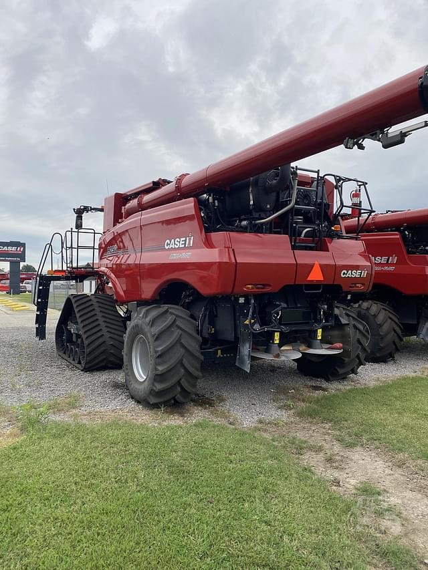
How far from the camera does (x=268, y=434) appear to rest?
13.7 feet

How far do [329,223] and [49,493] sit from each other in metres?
4.45

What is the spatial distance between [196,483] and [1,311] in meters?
18.9

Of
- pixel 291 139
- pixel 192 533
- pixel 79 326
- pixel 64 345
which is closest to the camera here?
pixel 192 533

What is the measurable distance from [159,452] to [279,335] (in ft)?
7.41

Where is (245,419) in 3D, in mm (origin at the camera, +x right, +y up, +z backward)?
(336, -1428, -4566)

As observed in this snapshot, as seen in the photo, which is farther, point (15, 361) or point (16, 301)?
point (16, 301)

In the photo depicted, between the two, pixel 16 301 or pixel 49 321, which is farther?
pixel 16 301

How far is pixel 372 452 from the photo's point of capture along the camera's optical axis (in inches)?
148

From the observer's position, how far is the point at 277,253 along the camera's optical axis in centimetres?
474

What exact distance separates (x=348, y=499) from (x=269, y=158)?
2954 mm

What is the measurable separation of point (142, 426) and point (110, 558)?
1.88m

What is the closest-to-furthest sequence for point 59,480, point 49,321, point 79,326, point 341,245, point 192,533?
point 192,533 < point 59,480 < point 341,245 < point 79,326 < point 49,321

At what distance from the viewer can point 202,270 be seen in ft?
14.7

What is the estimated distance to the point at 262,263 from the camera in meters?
4.52

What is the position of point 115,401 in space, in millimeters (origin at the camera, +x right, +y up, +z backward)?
(-1156, -1364, -5062)

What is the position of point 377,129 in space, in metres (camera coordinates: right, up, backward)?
(1.27, 1.20, -3.35)

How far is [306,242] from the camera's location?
5461 millimetres

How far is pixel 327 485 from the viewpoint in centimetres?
310

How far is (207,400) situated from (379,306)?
14.2 feet

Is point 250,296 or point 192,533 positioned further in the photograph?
point 250,296

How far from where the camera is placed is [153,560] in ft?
7.32

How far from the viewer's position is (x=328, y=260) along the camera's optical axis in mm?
5172
